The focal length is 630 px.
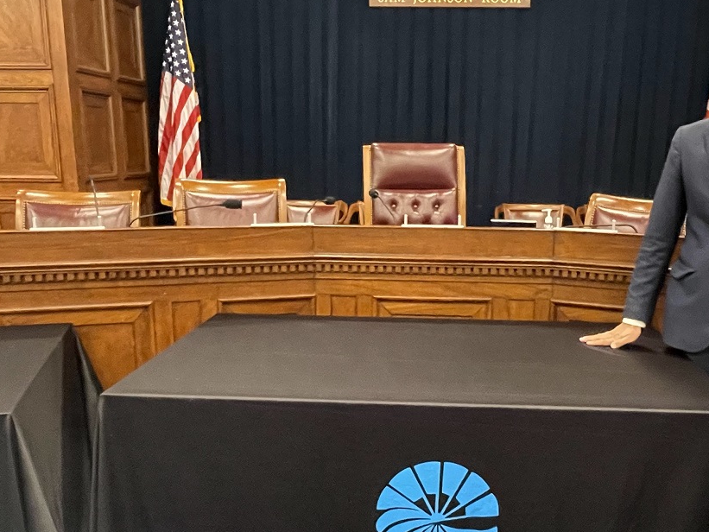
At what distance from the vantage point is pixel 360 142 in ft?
18.2

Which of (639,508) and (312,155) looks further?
(312,155)

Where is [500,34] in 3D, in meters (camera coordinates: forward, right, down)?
(5.17, 1.19, -1.86)

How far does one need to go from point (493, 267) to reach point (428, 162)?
3.74 feet

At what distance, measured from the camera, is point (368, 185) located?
3.10 meters

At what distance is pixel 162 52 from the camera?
5466mm

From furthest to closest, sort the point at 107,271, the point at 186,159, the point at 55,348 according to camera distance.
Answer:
1. the point at 186,159
2. the point at 107,271
3. the point at 55,348

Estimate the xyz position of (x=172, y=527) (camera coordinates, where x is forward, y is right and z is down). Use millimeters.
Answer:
(1285, -365, 527)

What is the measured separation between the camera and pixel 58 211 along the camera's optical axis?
8.75 feet

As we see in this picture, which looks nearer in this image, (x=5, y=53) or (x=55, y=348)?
(x=55, y=348)

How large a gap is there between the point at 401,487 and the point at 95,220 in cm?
194

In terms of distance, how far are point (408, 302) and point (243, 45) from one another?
3.97 m

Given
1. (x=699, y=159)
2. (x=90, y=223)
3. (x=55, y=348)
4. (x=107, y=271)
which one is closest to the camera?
(x=699, y=159)

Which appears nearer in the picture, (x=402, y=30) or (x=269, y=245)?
(x=269, y=245)

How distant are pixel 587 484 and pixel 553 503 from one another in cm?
8

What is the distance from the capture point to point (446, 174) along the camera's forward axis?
312 centimetres

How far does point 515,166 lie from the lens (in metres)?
5.34

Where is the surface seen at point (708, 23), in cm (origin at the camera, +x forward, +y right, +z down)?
(480, 274, -187)

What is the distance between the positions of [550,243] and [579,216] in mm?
2418

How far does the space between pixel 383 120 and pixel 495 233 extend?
355 cm

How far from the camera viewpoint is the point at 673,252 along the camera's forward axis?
1.62m

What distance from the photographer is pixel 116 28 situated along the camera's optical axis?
4.93 meters

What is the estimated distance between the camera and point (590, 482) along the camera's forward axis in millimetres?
1145
